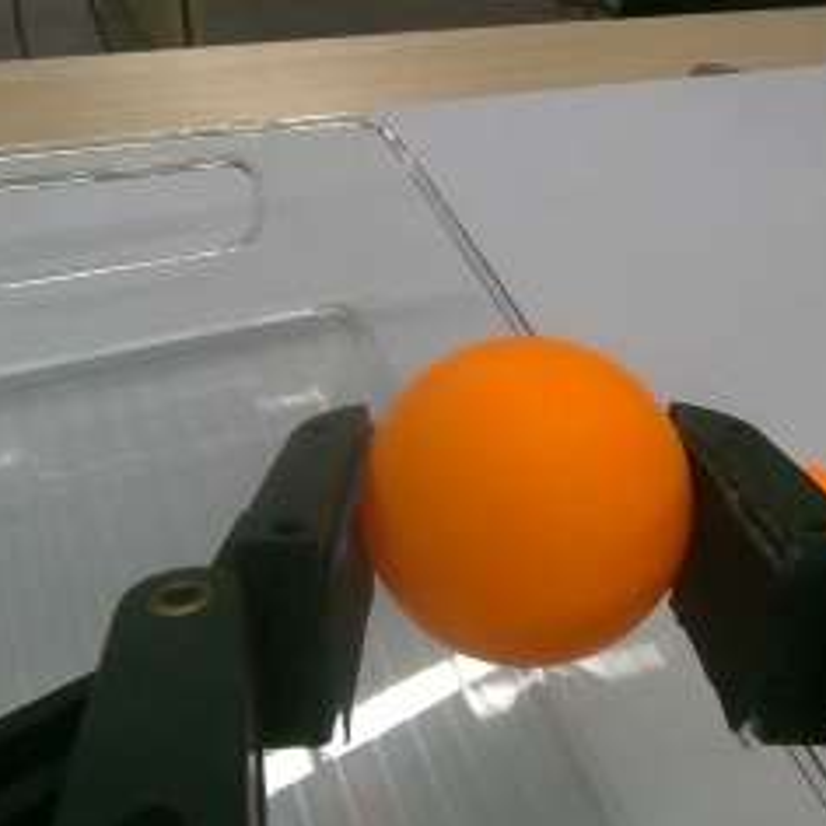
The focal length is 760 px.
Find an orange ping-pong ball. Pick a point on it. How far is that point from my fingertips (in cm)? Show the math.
Where the fingertips would meet: at (509, 470), depth ≈ 11.4 cm
Orange ping-pong ball: at (530, 481), depth ≈ 7.0 cm
Ahead = object depth - fingertip depth = 7.0 - 11.4 = -4.4 cm
Right of the fingertips ≈ -0.2 cm
Down from the fingertips ≈ -0.2 cm
Straight-line distance = sqrt(ahead^2 + right^2 + down^2) = sqrt((-4.4)^2 + (-0.2)^2 + (-0.2)^2) = 4.4 cm
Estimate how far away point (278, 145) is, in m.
0.325
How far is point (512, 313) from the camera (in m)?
0.292
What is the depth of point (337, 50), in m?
0.423
